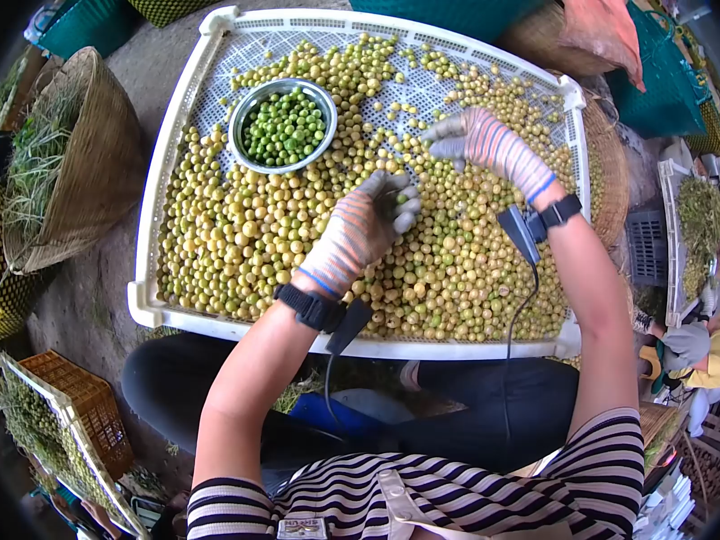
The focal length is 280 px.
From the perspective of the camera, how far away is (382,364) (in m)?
0.71

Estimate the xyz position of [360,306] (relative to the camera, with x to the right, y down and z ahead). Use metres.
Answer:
(0.001, 0.042, 0.320)

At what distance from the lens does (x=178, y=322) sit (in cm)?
35.0

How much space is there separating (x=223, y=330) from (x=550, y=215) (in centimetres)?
44.5

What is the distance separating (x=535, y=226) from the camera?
0.26 m

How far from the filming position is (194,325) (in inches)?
13.88

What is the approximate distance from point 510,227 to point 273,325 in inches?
10.78

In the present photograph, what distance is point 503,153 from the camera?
0.25 metres

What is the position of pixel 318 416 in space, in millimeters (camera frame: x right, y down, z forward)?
(-86, 294, 498)

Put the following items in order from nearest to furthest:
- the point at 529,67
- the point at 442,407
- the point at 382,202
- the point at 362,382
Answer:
the point at 382,202 → the point at 529,67 → the point at 362,382 → the point at 442,407

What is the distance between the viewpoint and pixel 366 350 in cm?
38.3

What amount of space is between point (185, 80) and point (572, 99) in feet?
2.59

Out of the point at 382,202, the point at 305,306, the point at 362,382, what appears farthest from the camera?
the point at 362,382

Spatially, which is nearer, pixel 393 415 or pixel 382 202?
pixel 382 202

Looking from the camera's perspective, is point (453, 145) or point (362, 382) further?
point (362, 382)

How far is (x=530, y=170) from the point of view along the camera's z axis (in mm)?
243

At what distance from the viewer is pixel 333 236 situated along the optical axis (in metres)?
0.29

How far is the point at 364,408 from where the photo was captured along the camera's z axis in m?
0.52

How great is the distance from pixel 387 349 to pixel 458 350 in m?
0.11

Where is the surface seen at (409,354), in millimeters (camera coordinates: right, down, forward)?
(73, 124, 392)

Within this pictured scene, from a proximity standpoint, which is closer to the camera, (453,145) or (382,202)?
(453,145)

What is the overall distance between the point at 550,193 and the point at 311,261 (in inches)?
10.48

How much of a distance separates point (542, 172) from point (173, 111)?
54.5cm
